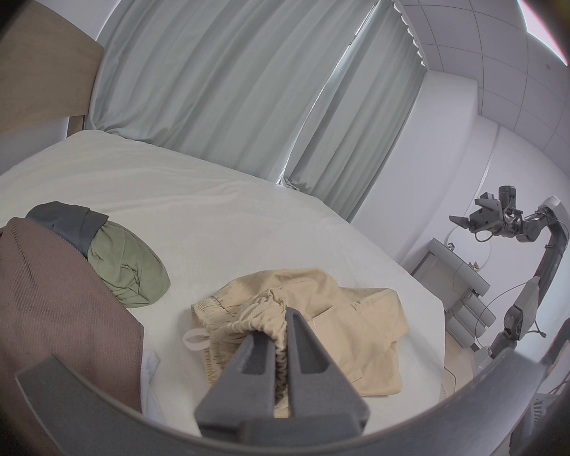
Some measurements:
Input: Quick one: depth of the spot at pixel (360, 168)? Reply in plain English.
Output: I'd say 1744 mm.
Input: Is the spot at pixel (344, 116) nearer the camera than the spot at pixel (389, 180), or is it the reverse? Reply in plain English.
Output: The spot at pixel (344, 116), I think.
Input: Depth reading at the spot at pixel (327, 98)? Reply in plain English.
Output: The spot at pixel (327, 98) sits about 1092 mm away.
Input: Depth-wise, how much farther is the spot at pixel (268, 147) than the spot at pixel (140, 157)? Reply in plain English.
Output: The gap is 652 mm.
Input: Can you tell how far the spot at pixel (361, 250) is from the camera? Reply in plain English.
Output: Depth: 827 mm.
